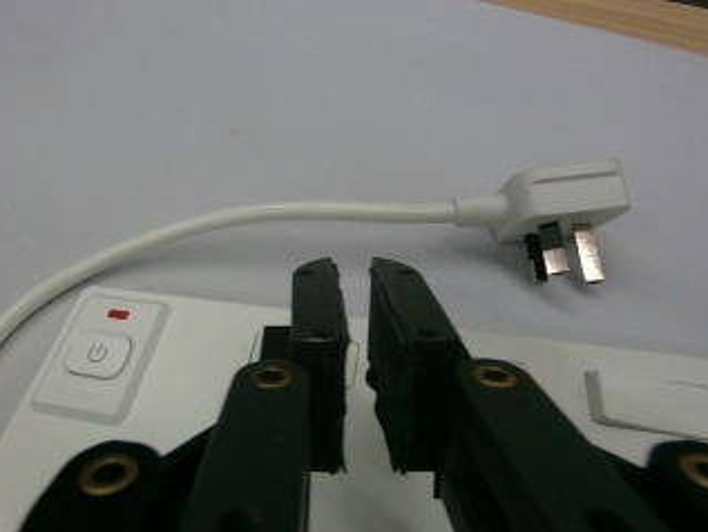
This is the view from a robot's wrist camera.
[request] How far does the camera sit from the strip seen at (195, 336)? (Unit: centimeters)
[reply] 14.3
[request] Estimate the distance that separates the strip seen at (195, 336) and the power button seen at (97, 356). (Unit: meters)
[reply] 0.028
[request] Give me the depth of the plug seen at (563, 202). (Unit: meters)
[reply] 0.153
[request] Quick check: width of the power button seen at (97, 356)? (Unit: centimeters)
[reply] 1.3
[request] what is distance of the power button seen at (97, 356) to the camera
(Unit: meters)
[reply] 0.139
